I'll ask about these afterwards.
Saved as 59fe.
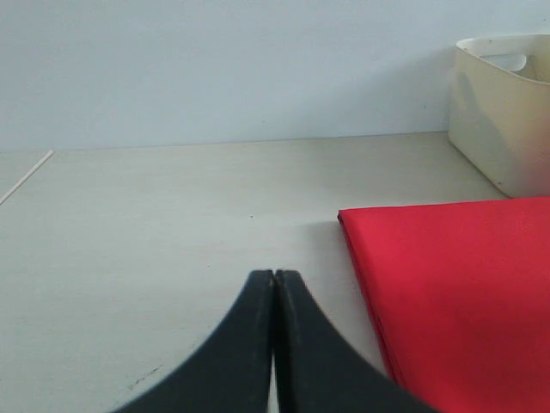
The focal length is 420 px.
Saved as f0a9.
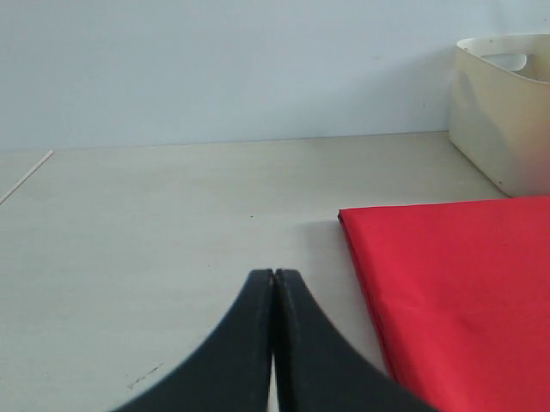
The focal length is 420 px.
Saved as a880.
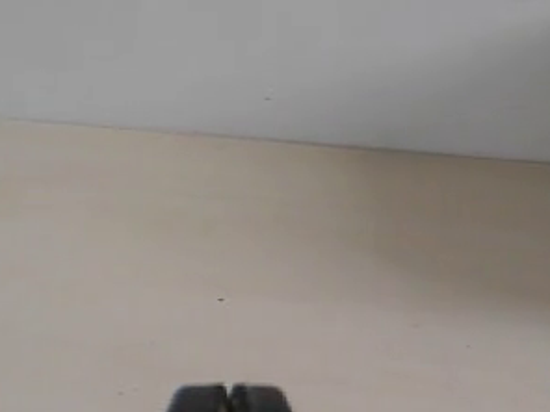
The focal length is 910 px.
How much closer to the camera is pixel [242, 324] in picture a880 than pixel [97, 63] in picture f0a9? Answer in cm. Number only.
13.9

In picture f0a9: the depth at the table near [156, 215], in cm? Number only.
52.0

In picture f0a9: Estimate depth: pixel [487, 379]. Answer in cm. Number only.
27.9

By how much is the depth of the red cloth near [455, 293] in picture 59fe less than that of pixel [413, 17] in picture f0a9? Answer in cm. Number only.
25.2

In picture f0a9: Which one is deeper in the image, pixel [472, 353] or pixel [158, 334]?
pixel [158, 334]

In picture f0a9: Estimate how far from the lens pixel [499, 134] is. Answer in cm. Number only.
50.7

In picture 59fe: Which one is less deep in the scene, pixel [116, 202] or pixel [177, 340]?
pixel [177, 340]

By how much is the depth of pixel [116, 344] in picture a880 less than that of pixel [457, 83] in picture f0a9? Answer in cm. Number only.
13.5

